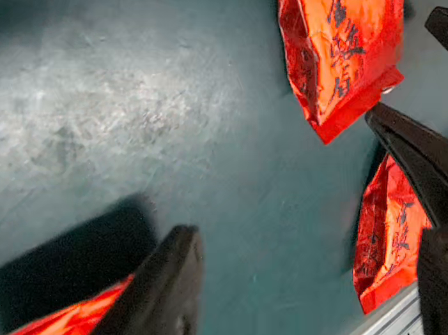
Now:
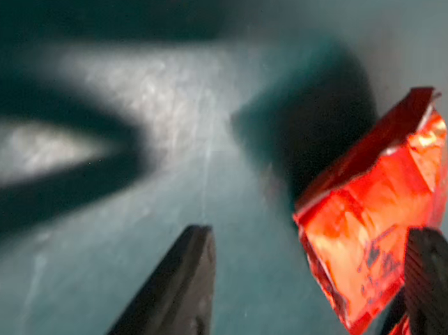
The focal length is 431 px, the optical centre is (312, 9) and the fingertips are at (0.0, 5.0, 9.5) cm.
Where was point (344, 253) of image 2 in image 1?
out of view
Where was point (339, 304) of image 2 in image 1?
[310, 64]
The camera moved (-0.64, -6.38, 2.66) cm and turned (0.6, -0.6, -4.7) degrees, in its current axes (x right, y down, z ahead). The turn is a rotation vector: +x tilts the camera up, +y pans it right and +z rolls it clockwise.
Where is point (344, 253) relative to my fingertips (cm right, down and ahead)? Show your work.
Match in image 1: out of view, so can't triangulate
Depth ≈ 12.4 cm
Right of the camera ≈ 0.9 cm
Down from the camera ≈ 6.6 cm
Offset = (right, down, depth) − fingertips = (0.9, 6.6, 12.4) − (0.0, 5.0, 9.5) = (0.9, 1.6, 2.9) cm
Would closing now pinch that exact spot? no
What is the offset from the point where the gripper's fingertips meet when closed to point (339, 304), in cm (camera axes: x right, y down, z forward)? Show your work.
Match in image 1: (310, 64)
Lens distortion: small
Without the rotation = (310, 64) rotated by (-0.6, 0.6, 4.7) degrees = (310, 68)
Disparity in y = 68 − 304 = -236 px
Pixels from centre = 68 − 9 = 59 px
Depth = (focal length × move down − pixels from centre × move ahead) / disparity = (431 × (-6.38) − 59 × 2.66) / (-236) = (-2749.78 − 156.94) / (-236) = -2906.72 / (-236) = 12.3 cm
Right of the camera ≈ 0.8 cm
Down from the camera ≈ 7.9 cm
Offset = (right, down, depth) − fingertips = (0.8, 7.9, 12.3) − (0.0, 5.0, 9.5) = (0.8, 2.9, 2.8) cm
Would closing now pinch that exact spot? no
